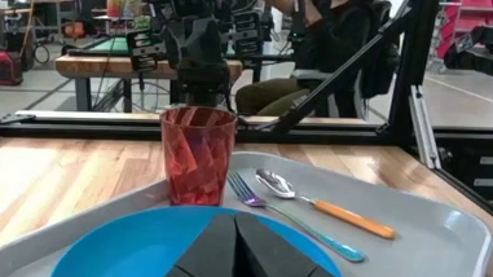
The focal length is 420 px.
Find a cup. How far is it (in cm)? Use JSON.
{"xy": [190, 187], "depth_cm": 49.7}
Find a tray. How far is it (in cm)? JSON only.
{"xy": [421, 273], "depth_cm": 40.7}
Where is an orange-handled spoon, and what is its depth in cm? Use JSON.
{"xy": [268, 177], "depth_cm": 59.2}
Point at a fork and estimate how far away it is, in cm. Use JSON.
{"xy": [245, 194], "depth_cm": 55.1}
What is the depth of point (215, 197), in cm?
51.2
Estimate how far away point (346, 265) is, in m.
0.417
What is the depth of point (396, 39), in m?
0.728
